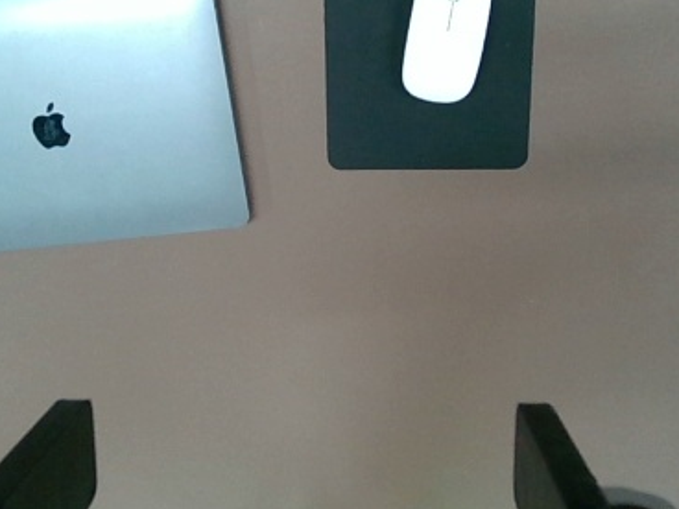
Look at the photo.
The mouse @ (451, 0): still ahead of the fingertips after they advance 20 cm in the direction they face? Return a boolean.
true
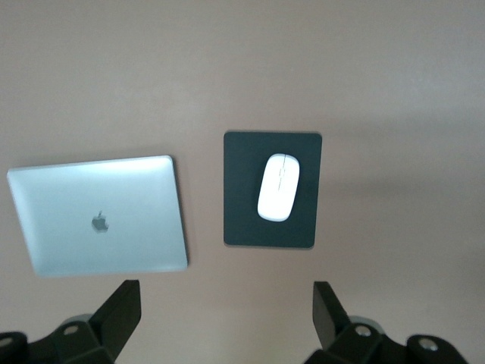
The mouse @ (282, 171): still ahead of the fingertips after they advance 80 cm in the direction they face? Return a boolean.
false
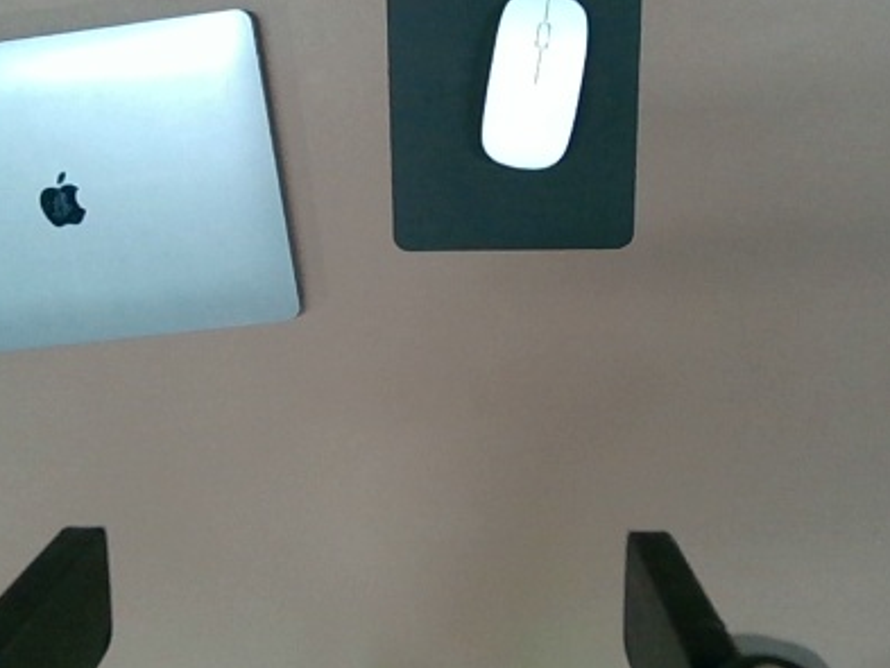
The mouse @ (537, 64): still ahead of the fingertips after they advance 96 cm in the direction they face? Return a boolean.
false
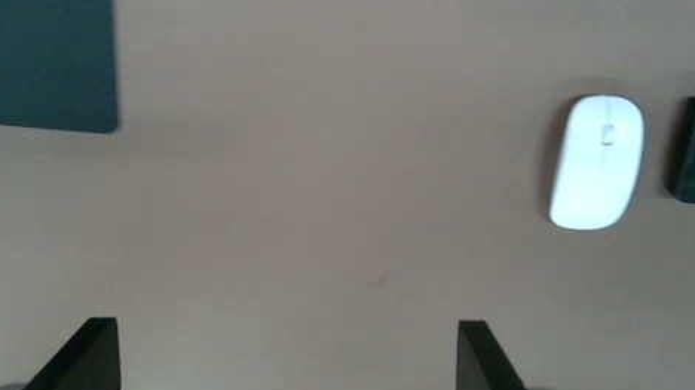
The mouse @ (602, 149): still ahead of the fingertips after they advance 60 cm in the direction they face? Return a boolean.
false
